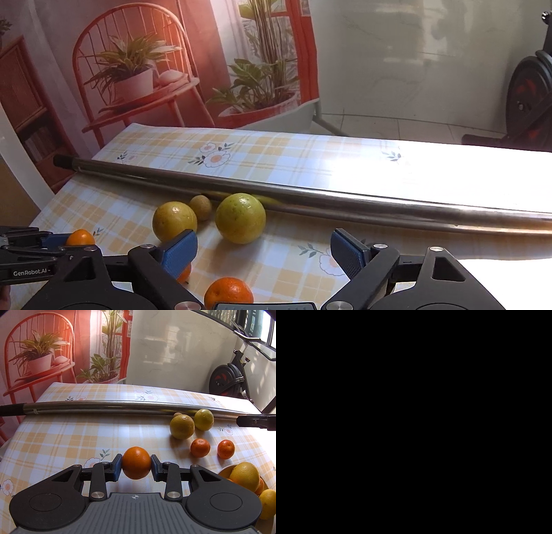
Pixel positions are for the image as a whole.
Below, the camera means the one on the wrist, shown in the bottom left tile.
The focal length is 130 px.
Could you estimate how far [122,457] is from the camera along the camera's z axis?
0.451ft

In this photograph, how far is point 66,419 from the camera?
0.239 metres

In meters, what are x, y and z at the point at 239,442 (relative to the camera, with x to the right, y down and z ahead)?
(0.262, 0.040, 0.246)

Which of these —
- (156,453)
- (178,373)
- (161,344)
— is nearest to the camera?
(156,453)

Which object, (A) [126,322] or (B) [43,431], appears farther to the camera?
(A) [126,322]

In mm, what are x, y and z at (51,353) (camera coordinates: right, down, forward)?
(-440, -382, 483)

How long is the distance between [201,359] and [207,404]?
47.28 inches

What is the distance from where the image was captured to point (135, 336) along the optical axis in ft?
3.270

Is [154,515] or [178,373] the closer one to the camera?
[154,515]

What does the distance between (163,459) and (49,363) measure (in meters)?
0.702

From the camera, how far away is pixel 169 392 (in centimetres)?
37.7

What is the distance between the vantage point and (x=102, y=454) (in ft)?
0.637

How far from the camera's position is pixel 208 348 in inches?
42.44

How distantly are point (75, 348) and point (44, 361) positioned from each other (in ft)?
0.664

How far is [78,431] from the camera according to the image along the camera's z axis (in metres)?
0.220

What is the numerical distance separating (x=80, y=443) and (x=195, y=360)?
147.5 centimetres

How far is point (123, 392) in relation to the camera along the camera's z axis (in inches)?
13.33

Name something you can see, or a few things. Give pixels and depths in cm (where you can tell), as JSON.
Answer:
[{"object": "checked tablecloth", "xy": [69, 441], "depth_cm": 20.3}, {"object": "exercise bike", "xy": [229, 379], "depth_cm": 94.2}, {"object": "small brown fruit", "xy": [177, 414]}, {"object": "bowl", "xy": [224, 472], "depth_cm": 15.9}, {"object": "lemon", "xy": [268, 504]}, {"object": "large yellow-orange fruit", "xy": [245, 476]}]
